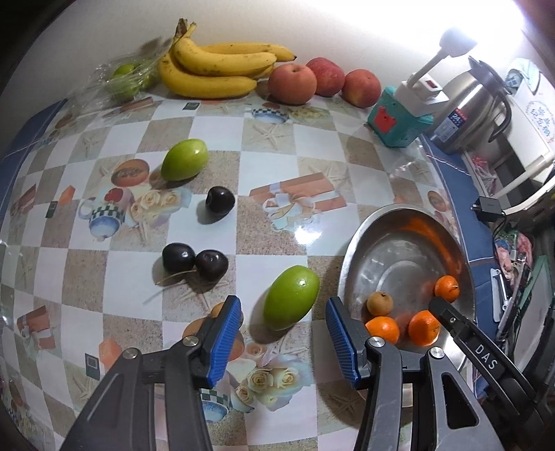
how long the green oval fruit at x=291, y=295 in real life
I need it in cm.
5.5 centimeters.
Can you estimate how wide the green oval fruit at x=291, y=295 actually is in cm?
3.5 centimeters.
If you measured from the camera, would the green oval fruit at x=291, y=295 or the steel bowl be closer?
The green oval fruit.
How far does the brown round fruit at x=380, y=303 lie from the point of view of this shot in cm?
18.0 centimeters.
